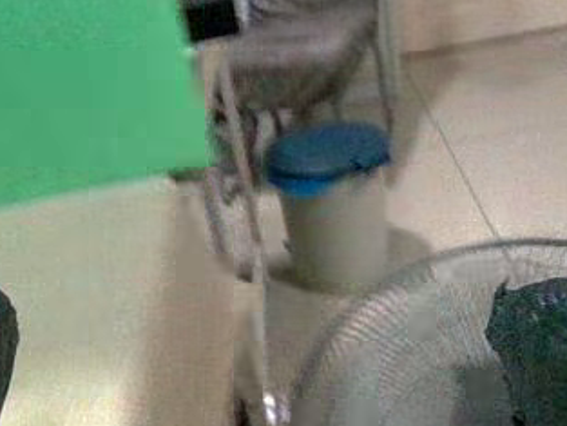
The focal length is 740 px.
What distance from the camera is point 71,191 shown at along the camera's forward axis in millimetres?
527

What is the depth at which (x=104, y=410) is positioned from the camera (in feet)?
0.988

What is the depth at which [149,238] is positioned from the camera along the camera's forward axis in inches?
17.09

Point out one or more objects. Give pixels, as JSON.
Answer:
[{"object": "blue bin", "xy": [334, 193]}]

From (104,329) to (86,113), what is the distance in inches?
7.90

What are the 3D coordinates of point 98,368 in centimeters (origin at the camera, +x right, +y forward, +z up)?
(-8.4, 32.6, -7.2)

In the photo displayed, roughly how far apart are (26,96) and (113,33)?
3.08 inches

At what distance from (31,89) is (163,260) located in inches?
6.85

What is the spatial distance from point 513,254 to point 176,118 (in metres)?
0.332

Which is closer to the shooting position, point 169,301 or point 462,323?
point 169,301

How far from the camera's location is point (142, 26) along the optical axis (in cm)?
47.7

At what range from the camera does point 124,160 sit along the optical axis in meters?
0.520

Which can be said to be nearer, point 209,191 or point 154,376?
point 154,376

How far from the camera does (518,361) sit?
95 millimetres

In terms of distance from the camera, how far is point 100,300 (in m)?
0.380

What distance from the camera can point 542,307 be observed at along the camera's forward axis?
0.301 ft

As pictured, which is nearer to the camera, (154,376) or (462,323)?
(154,376)

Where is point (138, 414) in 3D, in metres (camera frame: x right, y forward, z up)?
(-0.063, 0.312, -0.088)
